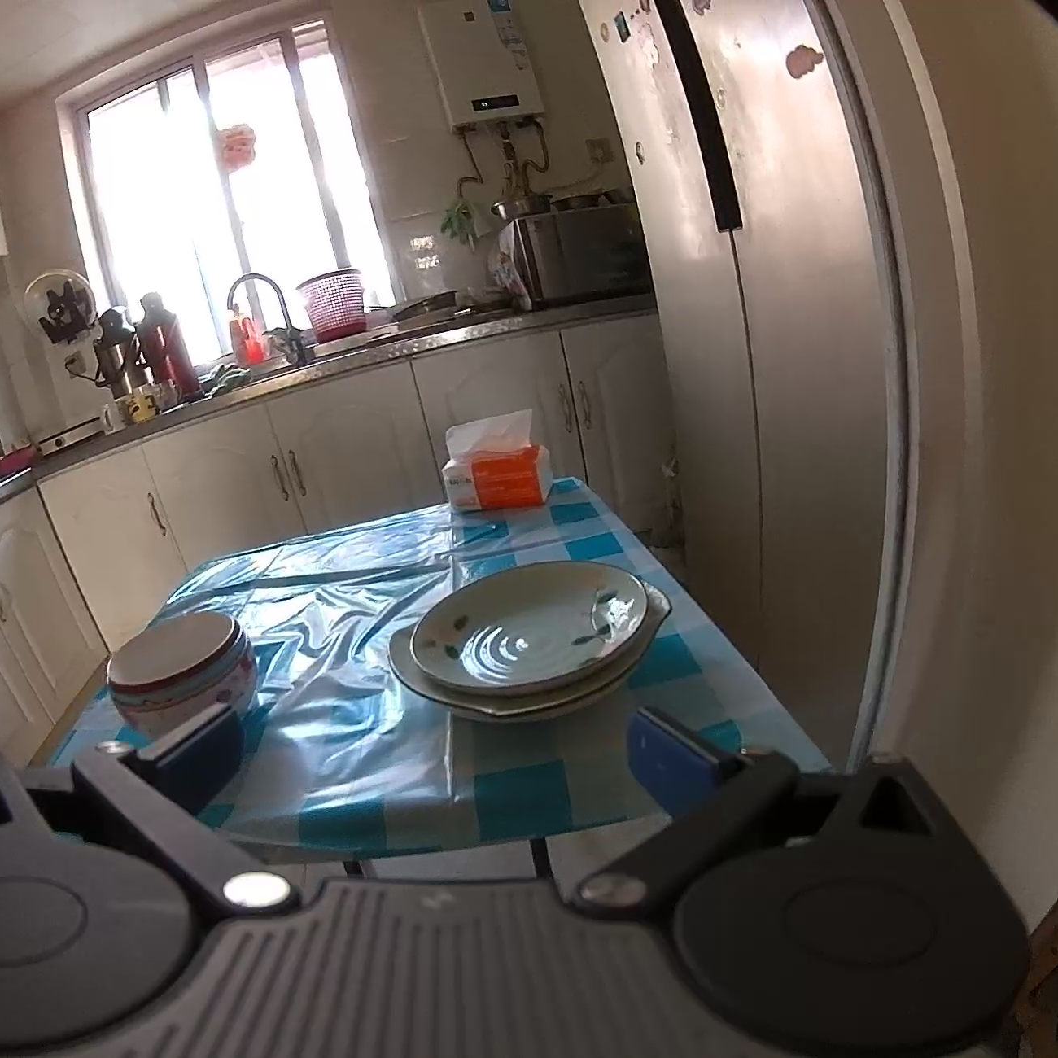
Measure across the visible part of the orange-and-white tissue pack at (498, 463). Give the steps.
Physical span ≈ 12.8 cm
Edges: (442, 475), (548, 454)
Span in pixels = √((548 - 442)² + (475 - 454)²) = 108 px
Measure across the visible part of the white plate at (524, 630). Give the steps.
Physical span ≈ 14.5 cm
Edges: (413, 652), (647, 604)
Span in pixels = √((647 - 413)² + (652 - 604)²) = 239 px
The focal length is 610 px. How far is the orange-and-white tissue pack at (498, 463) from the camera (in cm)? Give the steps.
Depth = focal length × physical span / span in pixels = 610 × 12.8 / 108 = 72.3 cm
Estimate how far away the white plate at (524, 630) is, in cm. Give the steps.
Depth = focal length × physical span / span in pixels = 610 × 14.5 / 239 = 37.0 cm
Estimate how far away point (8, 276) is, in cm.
149.0
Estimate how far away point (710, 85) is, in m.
0.543
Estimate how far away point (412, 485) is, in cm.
148.8
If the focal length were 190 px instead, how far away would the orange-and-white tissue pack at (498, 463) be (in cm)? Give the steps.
Depth = focal length × physical span / span in pixels = 190 × 12.8 / 108 = 22.5 cm
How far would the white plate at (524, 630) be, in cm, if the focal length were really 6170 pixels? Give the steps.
Depth = focal length × physical span / span in pixels = 6170 × 14.5 / 239 = 374.3 cm
